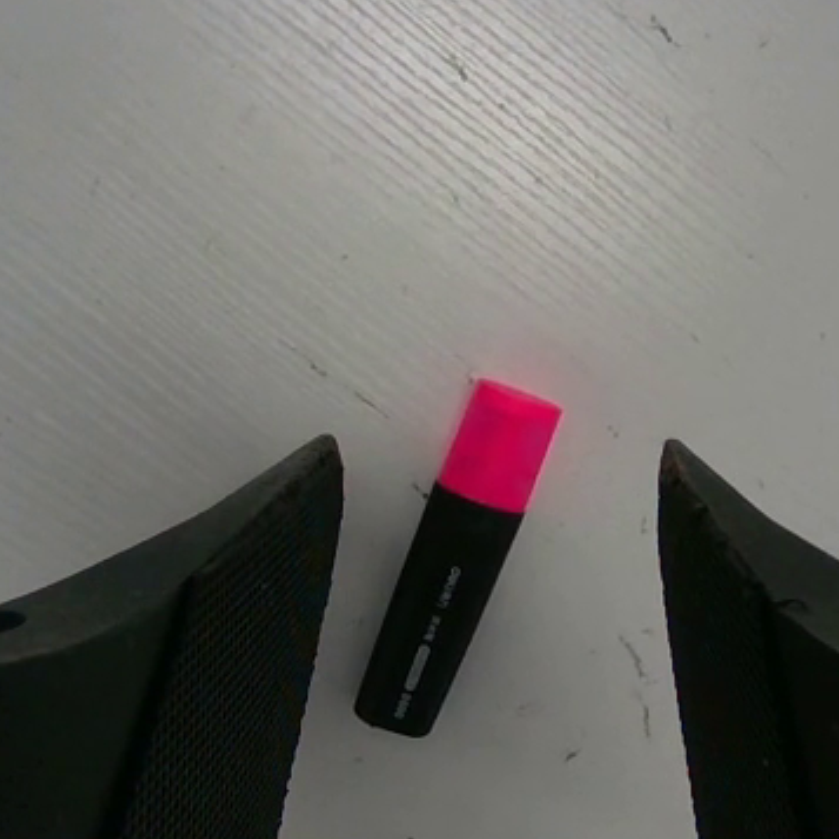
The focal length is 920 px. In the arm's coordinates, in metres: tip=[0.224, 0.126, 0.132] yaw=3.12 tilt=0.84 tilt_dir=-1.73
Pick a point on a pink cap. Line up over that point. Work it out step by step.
Pink cap: at (499, 447)
Where the gripper would land: (450, 390)
Gap right in the picture ≈ 0.013 m
Gap up in the picture ≈ -0.015 m
Picture right, in the arm's axes = (cos(yaw), sin(yaw)) = (cos(3.12), sin(3.12)) = (-1.000, 0.022)
Picture up, in the arm's axes = (-sin(yaw), cos(yaw)) = (-0.022, -1.000)
Move = gap right × picture right + gap up × picture up = 0.013 × (-1.000, 0.022) + (-0.015) × (-0.022, -1.000) = (-0.013, 0.015) m
Goal = tip + move = (0.224, 0.126) + (-0.013, 0.015) = (0.211, 0.141) m
Distance to move = √((-0.013)² + 0.015²) = 0.01985 m
Lined up already (within 0.02 m)? 0.01985 < 0.02, so yes
